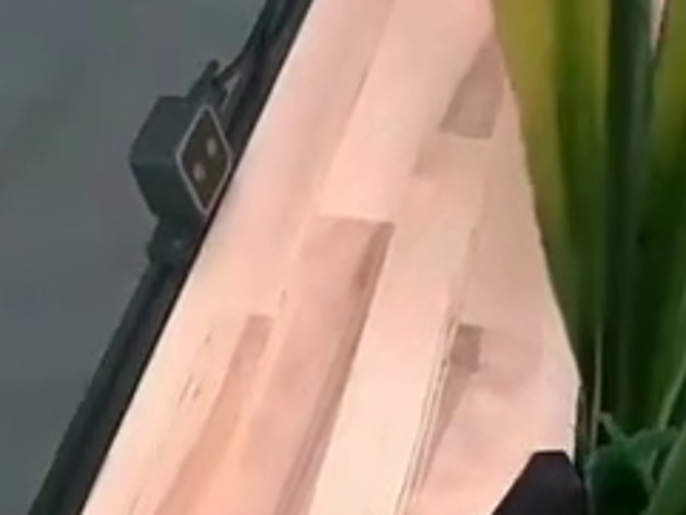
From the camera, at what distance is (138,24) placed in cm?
199.7

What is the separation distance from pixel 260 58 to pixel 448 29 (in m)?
0.12

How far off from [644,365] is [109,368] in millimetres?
405

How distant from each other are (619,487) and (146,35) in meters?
1.98

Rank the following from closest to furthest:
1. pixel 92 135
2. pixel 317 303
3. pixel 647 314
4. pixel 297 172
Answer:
pixel 647 314 → pixel 317 303 → pixel 297 172 → pixel 92 135

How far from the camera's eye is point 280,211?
51.4cm

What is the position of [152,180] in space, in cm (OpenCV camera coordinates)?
(-9.0, -3.6, 48.2)

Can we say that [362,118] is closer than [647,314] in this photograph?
No

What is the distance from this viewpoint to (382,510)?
1.304 ft

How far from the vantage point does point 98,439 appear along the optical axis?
43.8cm

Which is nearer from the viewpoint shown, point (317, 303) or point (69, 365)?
point (317, 303)

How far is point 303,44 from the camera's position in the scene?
0.60m

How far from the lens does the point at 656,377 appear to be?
0.274 ft

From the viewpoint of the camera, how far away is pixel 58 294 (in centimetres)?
157.5

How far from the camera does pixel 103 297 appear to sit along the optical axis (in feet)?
5.11

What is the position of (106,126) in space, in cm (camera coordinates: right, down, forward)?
(-41.6, -23.4, 181.4)

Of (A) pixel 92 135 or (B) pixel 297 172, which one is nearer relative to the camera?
(B) pixel 297 172

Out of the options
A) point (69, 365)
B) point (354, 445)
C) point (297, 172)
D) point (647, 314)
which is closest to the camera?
point (647, 314)

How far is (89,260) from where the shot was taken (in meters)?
1.61

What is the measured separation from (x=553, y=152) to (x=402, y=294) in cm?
38.6

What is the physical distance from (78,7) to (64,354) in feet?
2.83

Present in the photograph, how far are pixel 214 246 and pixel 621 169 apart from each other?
432mm

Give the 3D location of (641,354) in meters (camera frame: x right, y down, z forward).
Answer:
(0.028, 0.009, 0.084)
